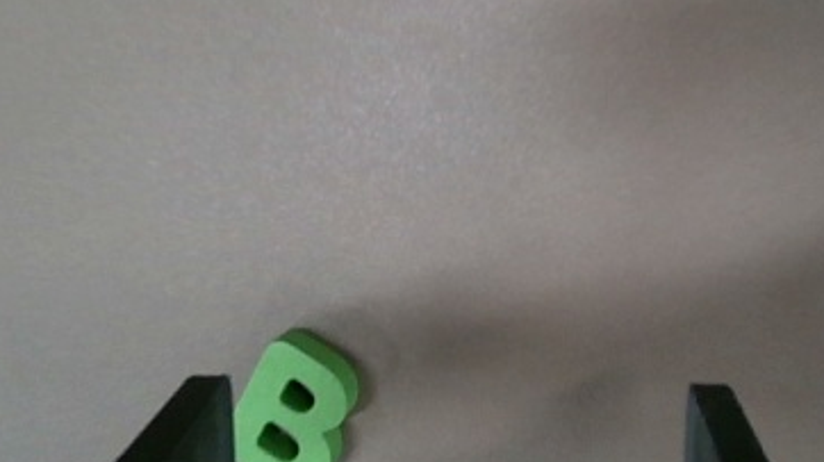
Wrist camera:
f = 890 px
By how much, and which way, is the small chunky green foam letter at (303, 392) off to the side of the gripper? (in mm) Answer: left: 38
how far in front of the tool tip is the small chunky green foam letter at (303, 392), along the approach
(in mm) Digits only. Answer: 36
